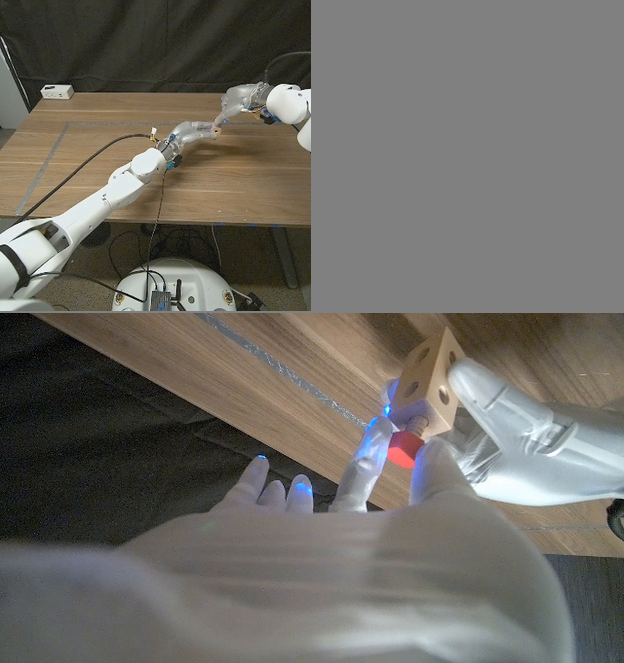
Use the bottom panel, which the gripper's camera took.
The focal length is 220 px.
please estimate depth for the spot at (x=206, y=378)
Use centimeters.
41.2 cm
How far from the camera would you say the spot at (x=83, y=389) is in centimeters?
43.0 cm
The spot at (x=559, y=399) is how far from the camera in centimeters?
26.1 cm
